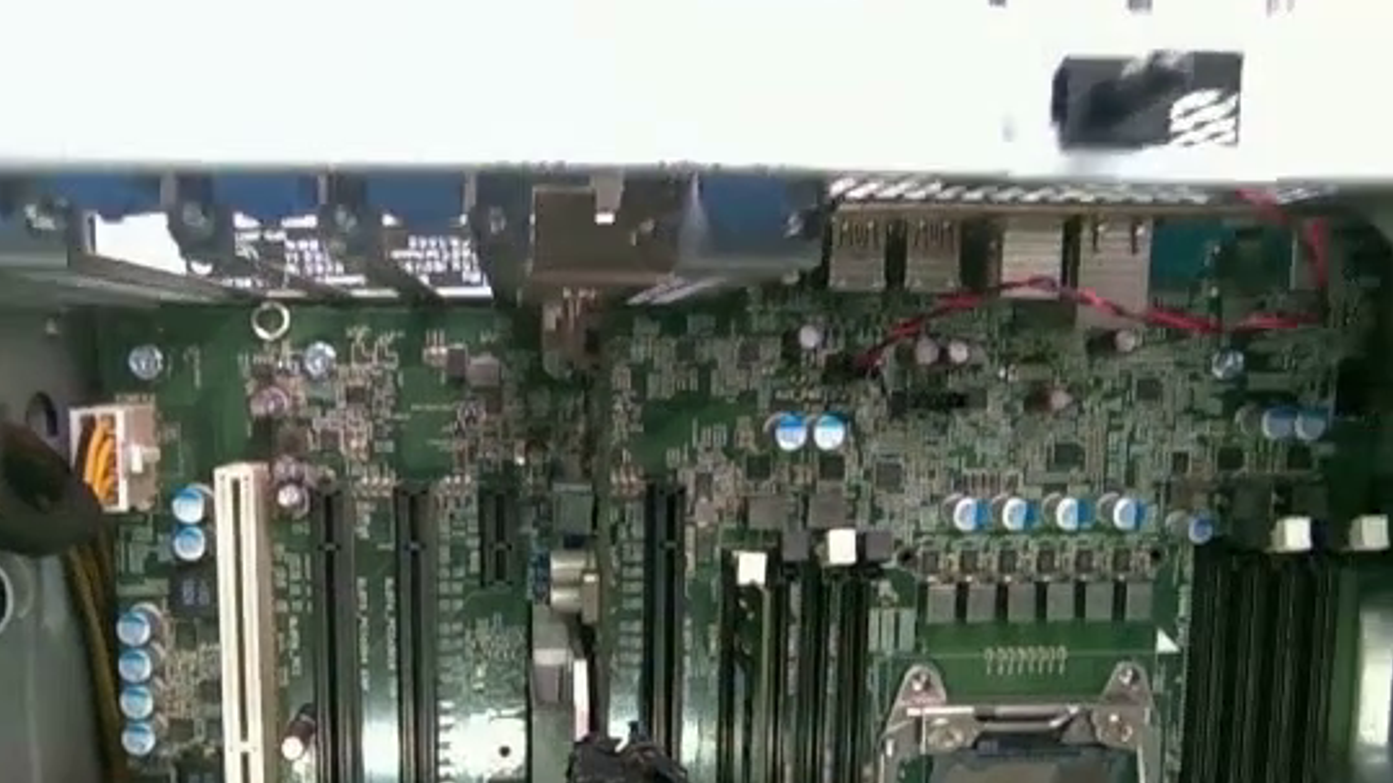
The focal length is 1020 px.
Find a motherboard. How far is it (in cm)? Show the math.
Position in the image: (859, 531)
Edge pixels: (117, 563), (1195, 586)
Apparent size = sqrt((1195 - 117)^2 + (586 - 563)^2) = 1078 px
Physical size ≈ 27.4 cm
Depth = focal length * physical size / apparent size = 1020 * 27.4 / 1078 = 25.9 cm
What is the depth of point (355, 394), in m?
0.246
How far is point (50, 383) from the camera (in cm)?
23.1
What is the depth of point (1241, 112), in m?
0.102
